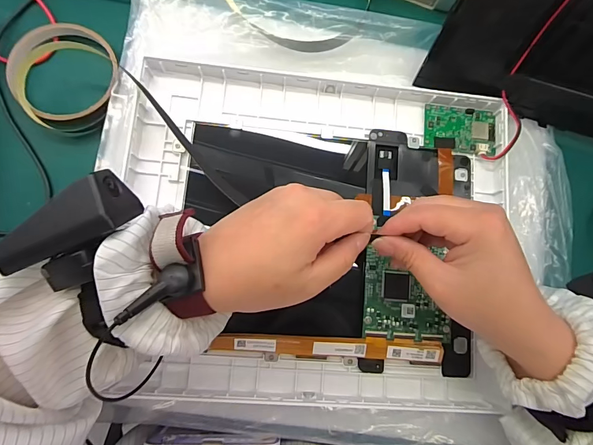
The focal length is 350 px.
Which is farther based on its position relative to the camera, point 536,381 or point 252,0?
point 252,0

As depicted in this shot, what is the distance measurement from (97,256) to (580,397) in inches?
10.35

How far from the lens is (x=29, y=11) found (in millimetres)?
326

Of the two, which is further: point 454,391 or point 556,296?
point 454,391

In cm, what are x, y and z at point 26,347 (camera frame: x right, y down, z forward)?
(-13.6, 6.3, 18.7)

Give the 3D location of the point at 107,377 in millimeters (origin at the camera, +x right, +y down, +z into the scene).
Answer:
(-107, 89, 209)

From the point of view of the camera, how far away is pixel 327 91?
0.302m

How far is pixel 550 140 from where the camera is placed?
309mm

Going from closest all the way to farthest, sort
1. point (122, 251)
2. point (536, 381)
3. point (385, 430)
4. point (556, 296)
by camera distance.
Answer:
point (122, 251) → point (536, 381) → point (556, 296) → point (385, 430)

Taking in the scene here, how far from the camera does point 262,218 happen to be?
0.194 meters

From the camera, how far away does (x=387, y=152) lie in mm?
295

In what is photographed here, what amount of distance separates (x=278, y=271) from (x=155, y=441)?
7.14 inches

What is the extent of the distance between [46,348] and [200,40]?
9.74 inches

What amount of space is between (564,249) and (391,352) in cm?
17.8

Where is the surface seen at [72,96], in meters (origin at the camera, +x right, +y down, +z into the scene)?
(-0.190, -0.107, 0.314)

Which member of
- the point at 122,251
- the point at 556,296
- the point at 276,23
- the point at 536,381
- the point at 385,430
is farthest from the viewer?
the point at 276,23

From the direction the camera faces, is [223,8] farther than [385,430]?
Yes

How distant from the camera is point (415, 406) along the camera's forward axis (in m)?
0.258

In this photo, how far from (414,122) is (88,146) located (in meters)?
0.281

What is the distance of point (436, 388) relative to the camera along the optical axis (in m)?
0.271

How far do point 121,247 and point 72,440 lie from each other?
12.7cm

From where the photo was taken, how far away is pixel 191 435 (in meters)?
0.274

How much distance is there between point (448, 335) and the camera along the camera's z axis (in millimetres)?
269
